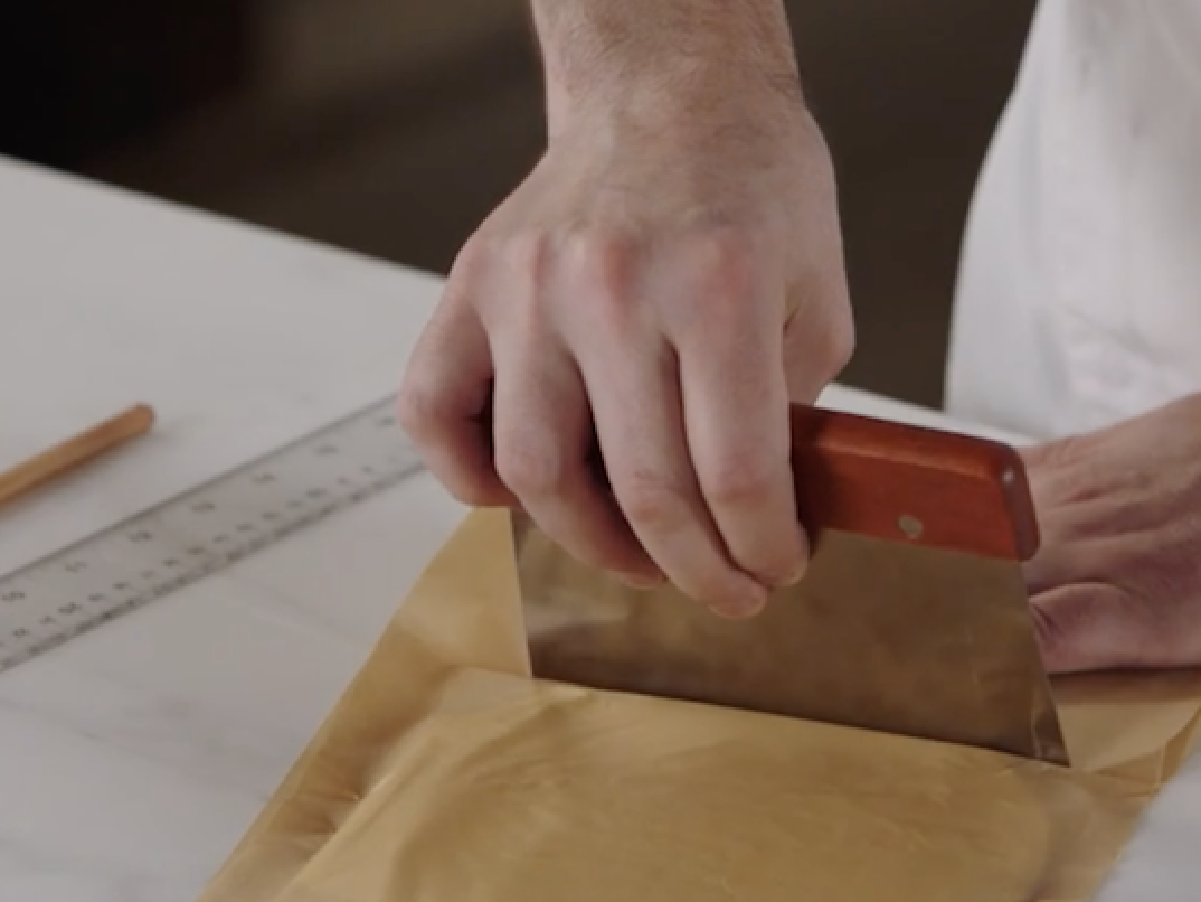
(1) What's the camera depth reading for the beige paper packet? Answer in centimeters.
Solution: 94.4 cm.
